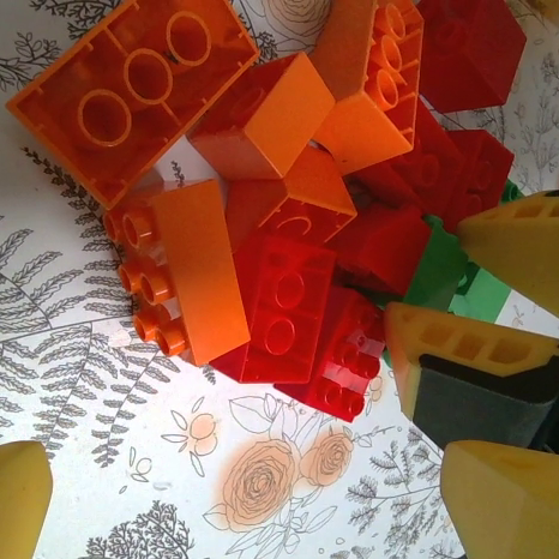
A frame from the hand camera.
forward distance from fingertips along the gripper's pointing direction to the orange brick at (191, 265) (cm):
4
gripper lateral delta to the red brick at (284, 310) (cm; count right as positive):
+1
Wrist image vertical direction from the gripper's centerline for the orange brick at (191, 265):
up
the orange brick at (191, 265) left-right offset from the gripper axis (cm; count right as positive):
-2
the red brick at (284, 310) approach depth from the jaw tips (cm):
7
